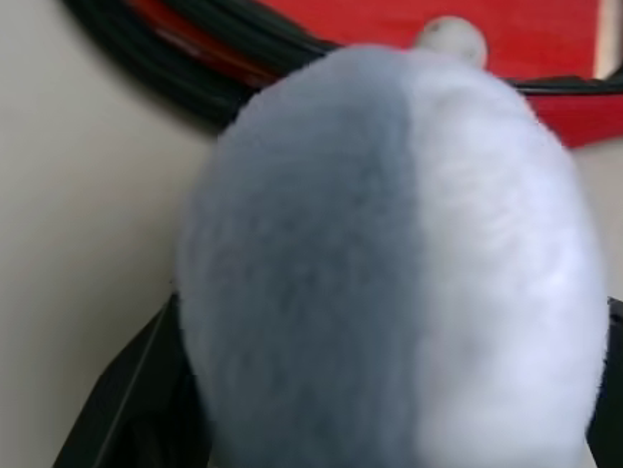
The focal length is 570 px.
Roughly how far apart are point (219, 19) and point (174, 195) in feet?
0.163

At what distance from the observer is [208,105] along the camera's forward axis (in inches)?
6.45

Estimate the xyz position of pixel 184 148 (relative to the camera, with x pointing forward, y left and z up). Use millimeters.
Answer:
(164, 36, 24)

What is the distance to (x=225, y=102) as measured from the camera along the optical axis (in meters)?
0.163

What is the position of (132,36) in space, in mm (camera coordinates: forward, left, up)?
(171, 51, 57)

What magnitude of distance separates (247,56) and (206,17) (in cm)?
1.5

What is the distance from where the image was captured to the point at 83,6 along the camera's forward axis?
0.572ft

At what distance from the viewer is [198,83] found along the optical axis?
0.165 metres

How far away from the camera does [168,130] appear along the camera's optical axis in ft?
0.544

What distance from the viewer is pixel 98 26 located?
6.82 inches

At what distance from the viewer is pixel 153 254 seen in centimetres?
15.4

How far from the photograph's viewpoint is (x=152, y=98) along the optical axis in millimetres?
170

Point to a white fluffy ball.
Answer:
(397, 274)
